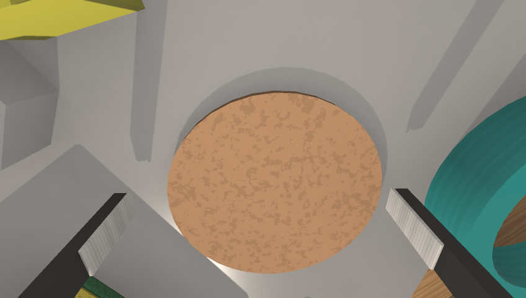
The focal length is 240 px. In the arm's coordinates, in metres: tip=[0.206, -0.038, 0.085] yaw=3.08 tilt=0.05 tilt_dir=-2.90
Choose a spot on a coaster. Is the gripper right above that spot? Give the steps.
Coaster: at (274, 182)
Where the gripper would land: (260, 189)
Error right in the picture ≈ 0.006 m
Error up in the picture ≈ 0.003 m
Picture right, in the arm's axes = (cos(yaw), sin(yaw)) = (cos(3.08), sin(3.08)) = (-0.998, 0.062)
Picture up, in the arm's axes = (-sin(yaw), cos(yaw)) = (-0.062, -0.998)
Move = error right · picture right + error up · picture up = 0.006 · (-0.998, 0.062) + 0.003 · (-0.062, -0.998) = (-0.006, -0.003) m
Target = tip + move = (0.206, -0.038) + (-0.006, -0.003) = (0.200, -0.041) m
Distance to move = √((-0.006)² + (-0.003)²) = 0.007 m
Lined up (within 0.02 m)? 0.007 < 0.02, so yes
